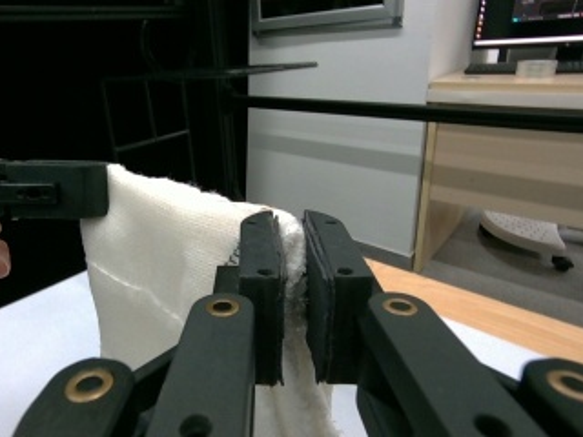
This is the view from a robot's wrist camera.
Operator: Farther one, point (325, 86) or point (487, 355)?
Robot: point (325, 86)
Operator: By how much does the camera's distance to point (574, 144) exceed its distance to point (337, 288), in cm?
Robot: 113.4 centimeters
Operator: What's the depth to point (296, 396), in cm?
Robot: 9.7 centimeters
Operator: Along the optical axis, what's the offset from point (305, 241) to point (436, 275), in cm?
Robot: 151.5 centimeters
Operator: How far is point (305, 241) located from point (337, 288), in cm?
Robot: 3.0 centimeters
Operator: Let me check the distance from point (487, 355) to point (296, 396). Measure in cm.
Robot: 36.0 centimeters
